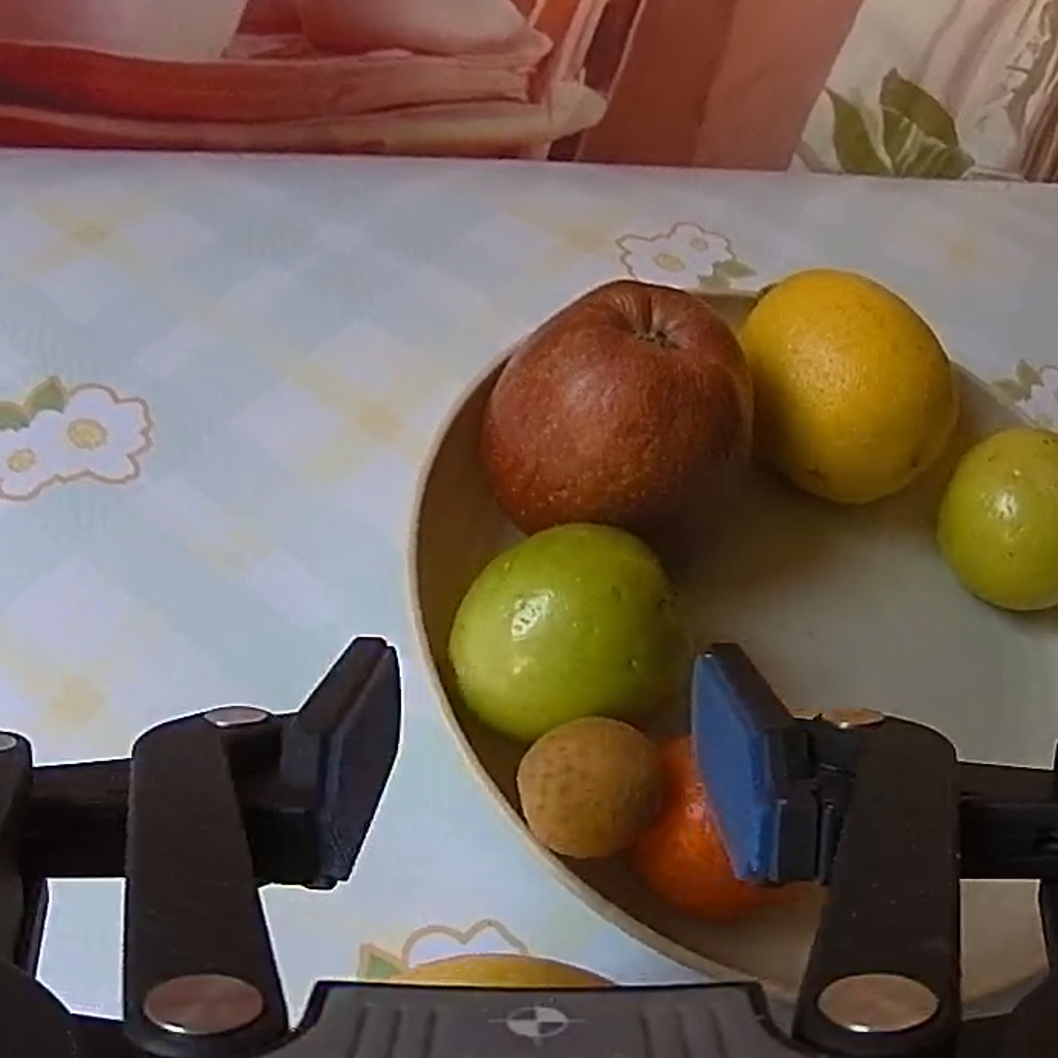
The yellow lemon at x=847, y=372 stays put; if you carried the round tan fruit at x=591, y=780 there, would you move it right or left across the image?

right

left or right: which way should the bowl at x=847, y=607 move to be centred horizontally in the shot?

left

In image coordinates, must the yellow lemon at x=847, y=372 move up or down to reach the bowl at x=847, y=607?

down

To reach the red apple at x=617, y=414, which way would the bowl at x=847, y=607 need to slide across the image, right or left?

left

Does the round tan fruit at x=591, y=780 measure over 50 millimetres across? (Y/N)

N

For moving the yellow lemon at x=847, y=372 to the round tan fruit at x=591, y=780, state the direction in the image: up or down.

down

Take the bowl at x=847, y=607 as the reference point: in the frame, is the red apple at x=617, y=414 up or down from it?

up

